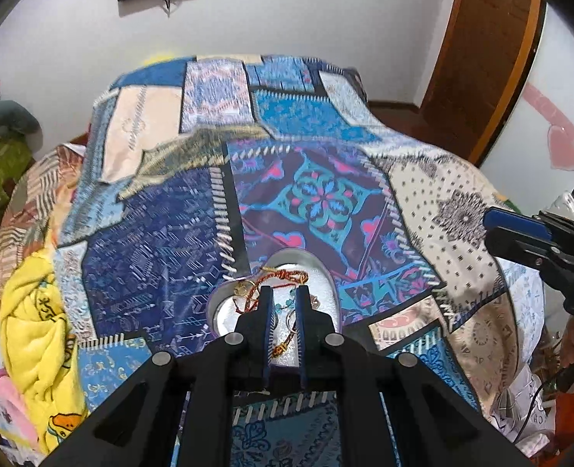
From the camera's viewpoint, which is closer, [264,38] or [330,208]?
[330,208]

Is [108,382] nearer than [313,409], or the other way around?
[313,409]

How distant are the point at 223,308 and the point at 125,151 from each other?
1.305ft

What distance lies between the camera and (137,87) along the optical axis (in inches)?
16.54

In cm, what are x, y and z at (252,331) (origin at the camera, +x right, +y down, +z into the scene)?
(-1.3, 3.8, 8.6)

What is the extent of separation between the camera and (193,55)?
96.1 centimetres

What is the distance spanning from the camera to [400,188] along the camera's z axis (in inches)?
11.67

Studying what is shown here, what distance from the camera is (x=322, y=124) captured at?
502mm

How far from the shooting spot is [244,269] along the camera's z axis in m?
0.210

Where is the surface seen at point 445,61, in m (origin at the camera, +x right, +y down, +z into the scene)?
(1.325, -1.438, 1.239)

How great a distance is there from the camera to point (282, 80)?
57.2 centimetres

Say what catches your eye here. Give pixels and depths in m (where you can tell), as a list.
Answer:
- heart-shaped tray (317, 273): 0.184 m
- crumpled yellow fleece blanket (39, 325)
- gold-coloured coin-like charm (242, 289): 0.172 m
- red braided cord bracelet (281, 276)

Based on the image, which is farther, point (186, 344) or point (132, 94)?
point (132, 94)

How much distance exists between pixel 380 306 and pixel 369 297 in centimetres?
1.5

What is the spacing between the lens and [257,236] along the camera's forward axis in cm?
22.9

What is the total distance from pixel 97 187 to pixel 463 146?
2157 mm

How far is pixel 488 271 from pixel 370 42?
175.2cm

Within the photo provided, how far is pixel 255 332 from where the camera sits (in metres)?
0.086
